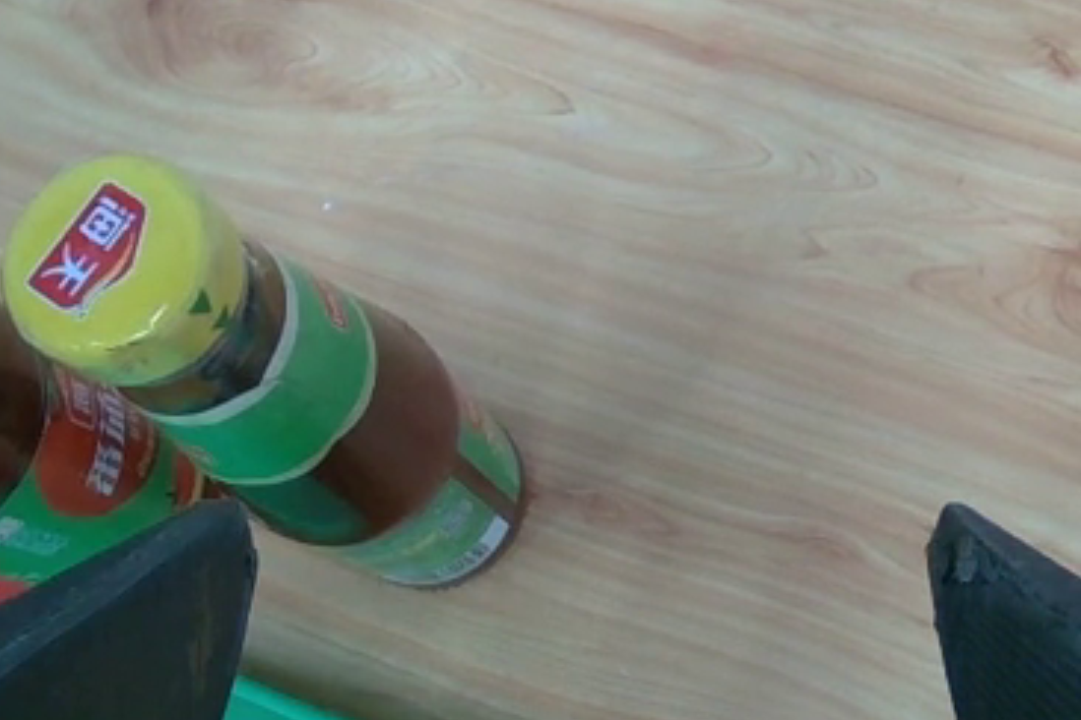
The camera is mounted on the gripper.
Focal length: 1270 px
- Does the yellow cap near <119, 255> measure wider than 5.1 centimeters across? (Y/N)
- N
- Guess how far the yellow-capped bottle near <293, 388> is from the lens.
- about 21.3 centimeters
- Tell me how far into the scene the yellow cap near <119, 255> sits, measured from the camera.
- about 17.9 centimeters
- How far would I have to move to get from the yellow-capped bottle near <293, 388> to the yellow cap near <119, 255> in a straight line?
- about 4.2 centimeters
